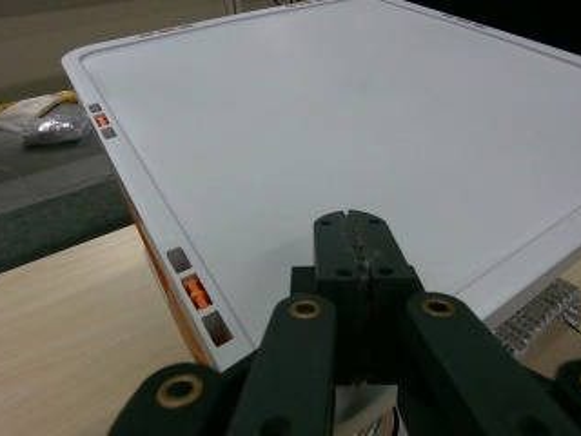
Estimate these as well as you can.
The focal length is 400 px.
(1) camera-to-point (298, 19) minus camera-to-point (487, 109)? Reply in plain English.
Solution: Along the optical axis, point (298, 19) lies beyond point (487, 109) by 10cm.
(2) Point (186, 39) — depth? Reply in plain English.
Solution: The camera is separated from point (186, 39) by 25cm.
(3) Need the farther of point (146, 336) and point (347, 231) from the camera. Reply in plain English.
Solution: From the camera's viewpoint, the farther of point (146, 336) and point (347, 231) is point (146, 336).
(4) Determine the distance from point (358, 33) to point (409, 28). Reply in plain English.
Solution: Straight-line distance, point (358, 33) to point (409, 28): 4cm.
(5) Tell me how far into the scene point (409, 28) sits, measured from the camera. Reply in plain English.
Solution: In camera coordinates, point (409, 28) has a depth of 25cm.
(6) Where along the depth axis is point (358, 33), counting from the camera? Reply in plain English.
Solution: The z-distance from the camera to point (358, 33) is 25cm.
(7) Not the pixel distance, the real one: how far is point (298, 19) from point (146, 336)? Reply in plain English.
Solution: In the real scene, point (298, 19) and point (146, 336) are separated by 25cm, point to point.
